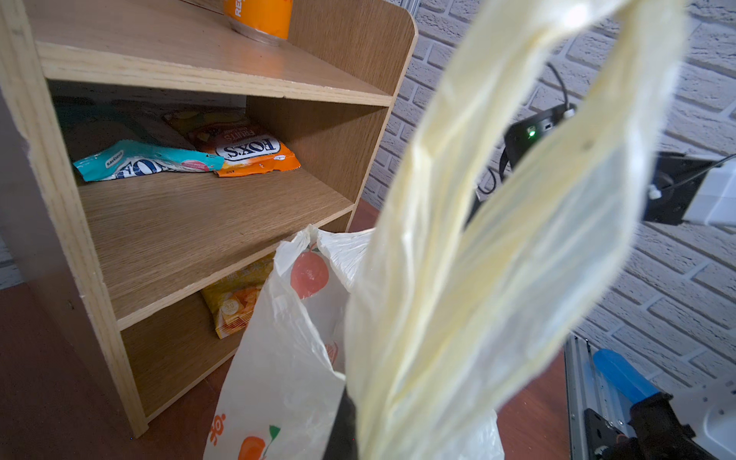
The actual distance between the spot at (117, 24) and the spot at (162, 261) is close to fifteen centimetres.
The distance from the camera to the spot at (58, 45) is ten centimetres.
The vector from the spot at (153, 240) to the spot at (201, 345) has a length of sixteen centimetres.
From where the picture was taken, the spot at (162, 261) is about twenty-two centimetres away.
